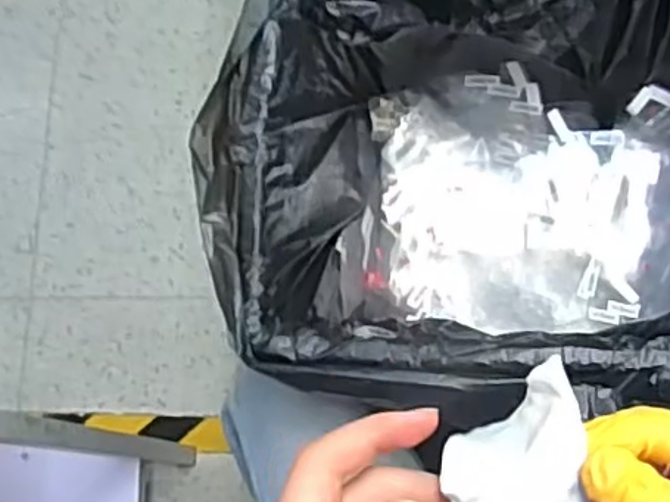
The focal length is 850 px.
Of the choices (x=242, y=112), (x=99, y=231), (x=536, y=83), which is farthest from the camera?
(x=99, y=231)

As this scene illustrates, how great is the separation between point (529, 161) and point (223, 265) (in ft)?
1.163

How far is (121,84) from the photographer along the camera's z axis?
130.5cm

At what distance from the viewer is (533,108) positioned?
775 mm

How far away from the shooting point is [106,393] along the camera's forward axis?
1.184 m

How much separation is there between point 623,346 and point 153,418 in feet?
2.625

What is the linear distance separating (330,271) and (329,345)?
0.500 feet

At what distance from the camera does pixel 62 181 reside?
4.232 ft

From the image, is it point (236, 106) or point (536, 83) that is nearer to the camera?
point (236, 106)

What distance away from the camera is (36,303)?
124.9cm

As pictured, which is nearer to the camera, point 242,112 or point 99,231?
point 242,112

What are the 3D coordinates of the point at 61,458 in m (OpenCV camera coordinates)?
(-0.316, 0.250, 1.073)

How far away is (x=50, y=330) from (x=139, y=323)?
125 millimetres

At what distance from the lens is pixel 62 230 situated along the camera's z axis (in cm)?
127.6

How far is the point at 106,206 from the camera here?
1258 millimetres

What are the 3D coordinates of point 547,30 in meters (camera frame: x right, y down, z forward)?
(0.155, -0.159, 0.627)

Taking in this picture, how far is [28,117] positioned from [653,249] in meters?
0.931

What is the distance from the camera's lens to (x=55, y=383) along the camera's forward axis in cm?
119.9

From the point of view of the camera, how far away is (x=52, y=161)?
130.4cm

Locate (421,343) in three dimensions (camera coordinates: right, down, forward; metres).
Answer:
(0.053, 0.056, 0.517)

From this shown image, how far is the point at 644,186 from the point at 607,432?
56.3cm

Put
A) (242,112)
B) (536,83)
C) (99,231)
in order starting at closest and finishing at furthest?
(242,112)
(536,83)
(99,231)

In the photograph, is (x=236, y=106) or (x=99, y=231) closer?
(x=236, y=106)
